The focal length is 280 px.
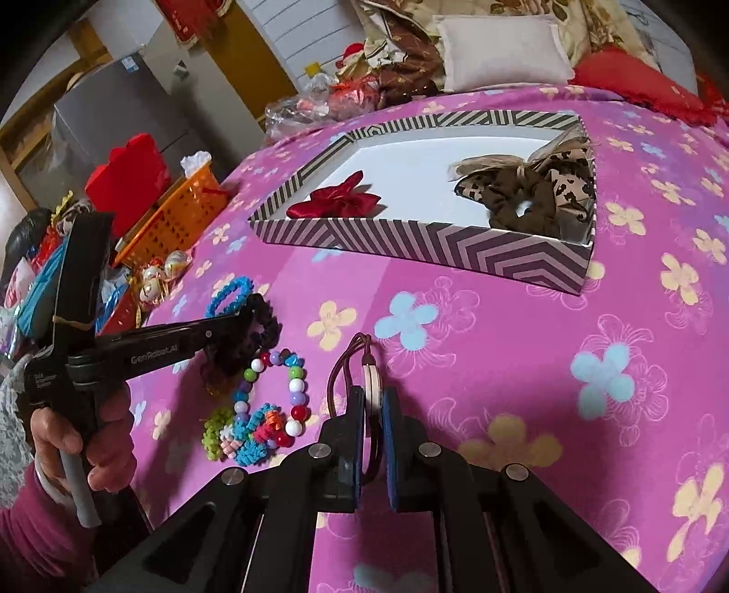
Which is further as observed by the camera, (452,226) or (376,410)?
(452,226)

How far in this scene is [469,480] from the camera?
61mm

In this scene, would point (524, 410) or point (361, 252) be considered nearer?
point (524, 410)

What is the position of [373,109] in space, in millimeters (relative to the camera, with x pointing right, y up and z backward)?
(20, 652, -671)

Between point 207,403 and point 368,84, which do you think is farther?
point 368,84

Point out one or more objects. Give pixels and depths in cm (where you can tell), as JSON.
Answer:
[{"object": "many-coloured bead bracelet", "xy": [273, 388]}, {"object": "orange basket", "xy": [178, 214], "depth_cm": 47.0}]

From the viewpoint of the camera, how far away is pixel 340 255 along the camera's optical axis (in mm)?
233

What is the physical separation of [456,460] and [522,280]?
117 mm

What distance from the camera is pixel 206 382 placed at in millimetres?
210

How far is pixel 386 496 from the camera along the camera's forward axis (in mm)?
112

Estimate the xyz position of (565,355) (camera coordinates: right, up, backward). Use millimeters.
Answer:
(97, -15, -112)

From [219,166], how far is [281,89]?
1.712 ft

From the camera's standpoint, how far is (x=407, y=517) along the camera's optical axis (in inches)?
4.03

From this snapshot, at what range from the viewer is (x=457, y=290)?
0.533 feet

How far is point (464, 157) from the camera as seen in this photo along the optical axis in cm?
24.8

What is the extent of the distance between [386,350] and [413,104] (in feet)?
2.074

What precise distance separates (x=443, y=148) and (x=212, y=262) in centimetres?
36.0

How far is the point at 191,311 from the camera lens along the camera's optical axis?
1.032 ft
